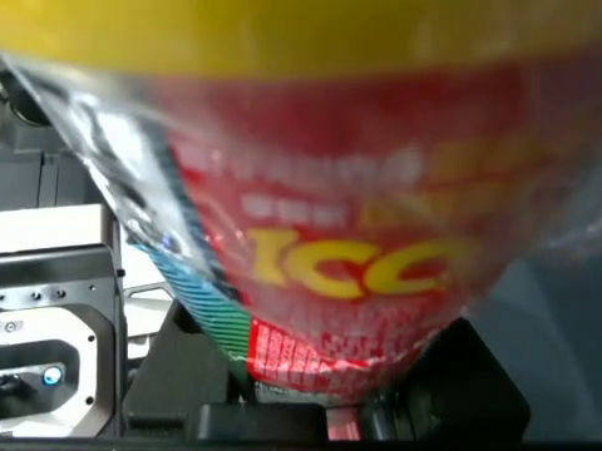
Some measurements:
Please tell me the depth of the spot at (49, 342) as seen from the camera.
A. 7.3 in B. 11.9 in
B.
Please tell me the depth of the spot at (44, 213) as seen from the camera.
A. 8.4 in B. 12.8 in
B.
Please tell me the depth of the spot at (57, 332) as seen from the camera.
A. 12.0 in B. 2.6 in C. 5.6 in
A.
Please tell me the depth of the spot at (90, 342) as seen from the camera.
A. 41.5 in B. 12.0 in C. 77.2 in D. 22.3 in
B.
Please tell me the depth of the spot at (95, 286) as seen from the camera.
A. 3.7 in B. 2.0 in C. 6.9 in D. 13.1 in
D.
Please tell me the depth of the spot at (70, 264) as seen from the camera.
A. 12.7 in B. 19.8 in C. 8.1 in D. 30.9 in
A.
